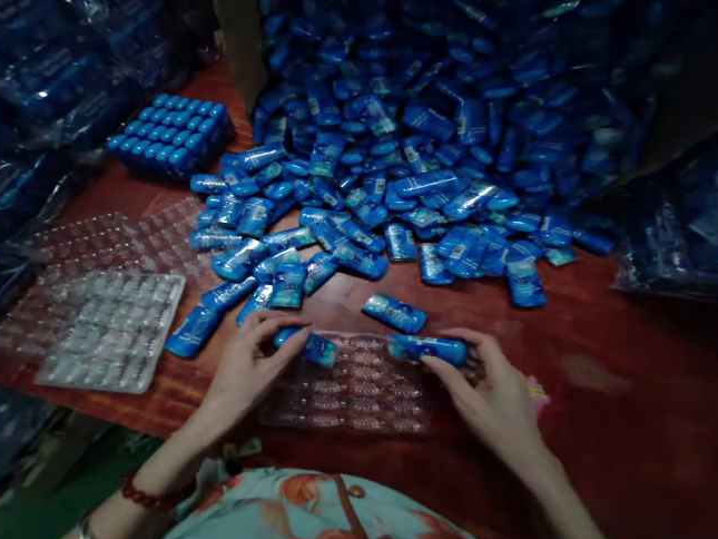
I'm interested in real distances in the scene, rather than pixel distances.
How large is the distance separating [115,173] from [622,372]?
73.5 cm

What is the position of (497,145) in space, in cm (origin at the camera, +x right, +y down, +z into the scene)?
(17.0, -20.8, 44.2)

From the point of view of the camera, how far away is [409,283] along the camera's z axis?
17.95 inches

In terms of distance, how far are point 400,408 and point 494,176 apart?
0.38 m

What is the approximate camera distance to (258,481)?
31.5 centimetres

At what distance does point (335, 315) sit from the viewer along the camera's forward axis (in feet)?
1.42

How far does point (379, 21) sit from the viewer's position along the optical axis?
0.41 m

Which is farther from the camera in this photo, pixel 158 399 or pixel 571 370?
pixel 571 370

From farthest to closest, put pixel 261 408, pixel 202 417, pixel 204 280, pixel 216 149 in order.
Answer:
pixel 216 149 > pixel 204 280 > pixel 261 408 > pixel 202 417

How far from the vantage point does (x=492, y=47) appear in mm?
396

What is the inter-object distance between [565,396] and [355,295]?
26.0 centimetres

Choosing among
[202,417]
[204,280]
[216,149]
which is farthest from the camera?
[216,149]

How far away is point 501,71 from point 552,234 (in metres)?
0.27

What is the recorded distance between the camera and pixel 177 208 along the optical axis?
1.493 feet

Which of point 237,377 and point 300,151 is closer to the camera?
point 237,377

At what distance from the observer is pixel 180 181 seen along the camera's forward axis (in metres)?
0.47

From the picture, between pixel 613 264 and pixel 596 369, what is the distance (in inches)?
6.82

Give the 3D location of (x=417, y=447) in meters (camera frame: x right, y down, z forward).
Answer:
(0.054, 0.232, 0.391)

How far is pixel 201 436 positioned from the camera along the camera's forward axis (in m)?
0.27

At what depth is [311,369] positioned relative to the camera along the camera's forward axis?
403 millimetres

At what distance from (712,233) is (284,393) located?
1.471 feet

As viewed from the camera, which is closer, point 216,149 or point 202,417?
point 202,417

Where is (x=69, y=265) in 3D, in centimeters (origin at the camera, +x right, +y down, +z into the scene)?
(-35.5, -0.5, 39.2)
